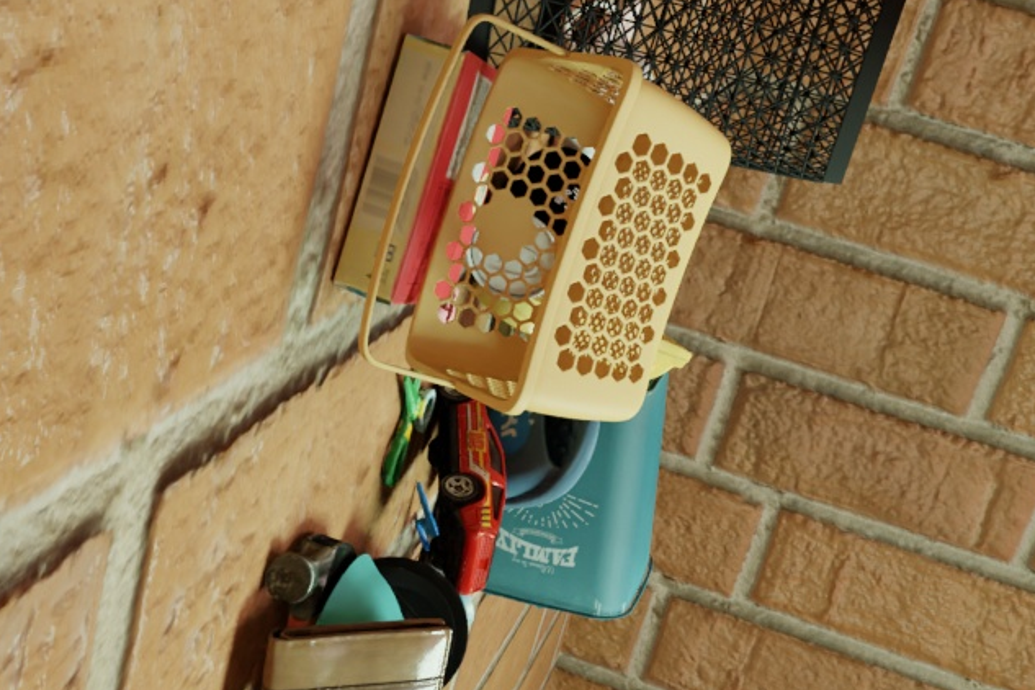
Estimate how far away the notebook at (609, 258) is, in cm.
133.9
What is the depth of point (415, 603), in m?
1.091
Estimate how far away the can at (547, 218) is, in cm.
113.9
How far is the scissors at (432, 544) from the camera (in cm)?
124.2
